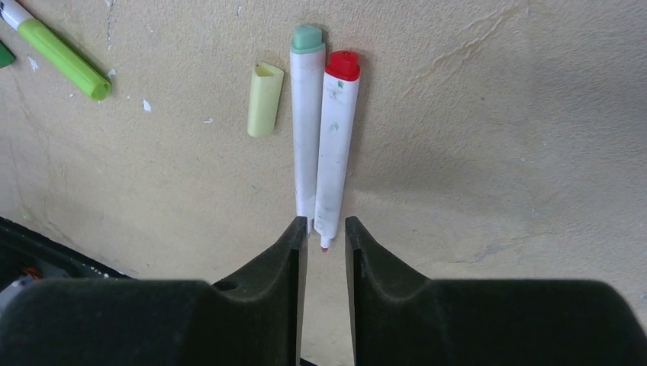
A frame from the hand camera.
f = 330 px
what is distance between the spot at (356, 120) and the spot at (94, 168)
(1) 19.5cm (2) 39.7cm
1
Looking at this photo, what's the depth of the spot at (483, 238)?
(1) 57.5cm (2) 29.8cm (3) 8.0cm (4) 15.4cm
4
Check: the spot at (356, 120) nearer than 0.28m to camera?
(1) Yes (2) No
1
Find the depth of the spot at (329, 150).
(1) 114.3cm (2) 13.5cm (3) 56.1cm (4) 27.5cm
2
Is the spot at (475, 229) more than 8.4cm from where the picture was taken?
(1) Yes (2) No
1
